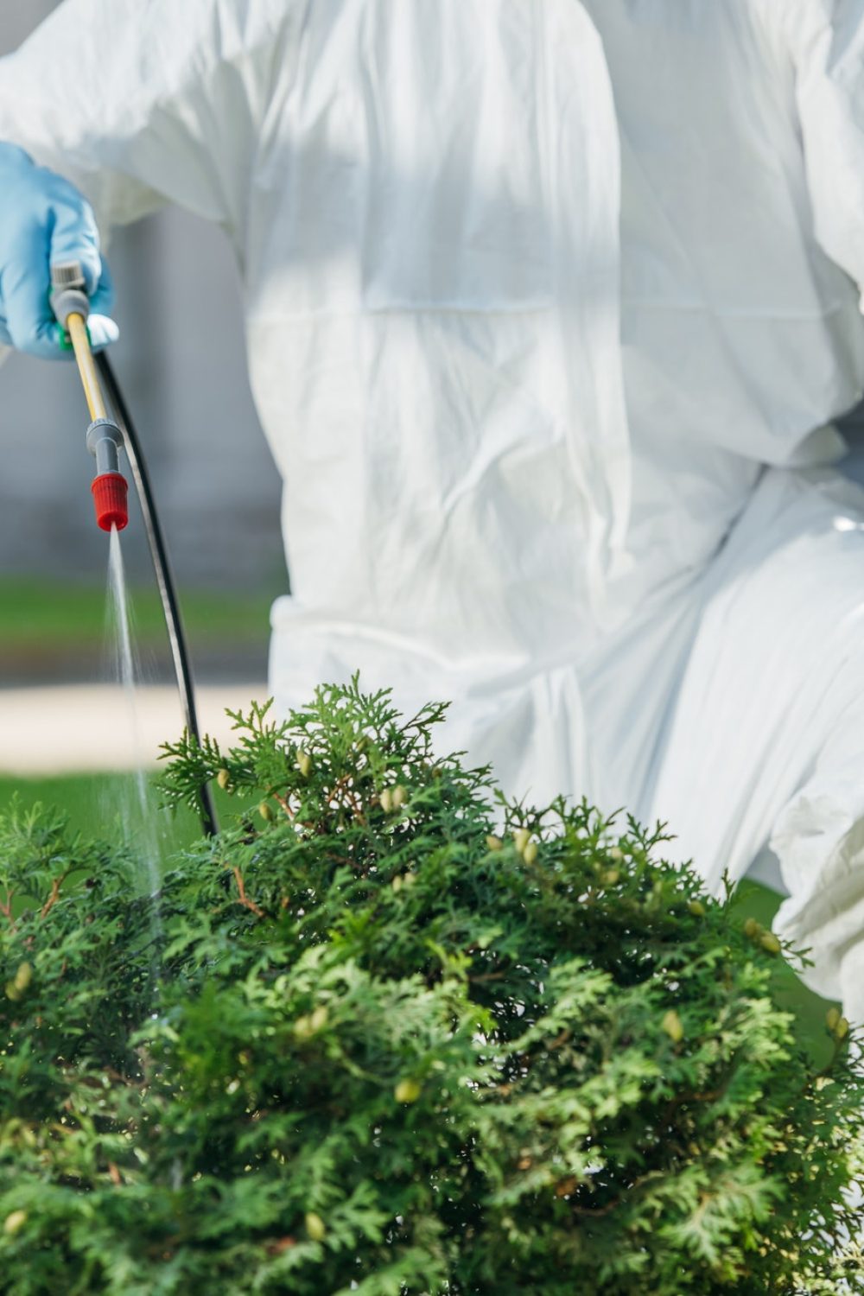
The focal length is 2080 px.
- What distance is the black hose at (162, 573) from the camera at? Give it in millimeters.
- Approximately 1642 mm.
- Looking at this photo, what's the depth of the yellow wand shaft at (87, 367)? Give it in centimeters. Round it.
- Maybe 145 cm.
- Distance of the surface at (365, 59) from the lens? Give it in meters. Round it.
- About 2.17 m.
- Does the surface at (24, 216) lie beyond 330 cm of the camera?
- no
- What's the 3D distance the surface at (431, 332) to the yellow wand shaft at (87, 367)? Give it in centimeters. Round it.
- I get 78 cm.
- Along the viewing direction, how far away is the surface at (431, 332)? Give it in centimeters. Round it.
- 218 cm.
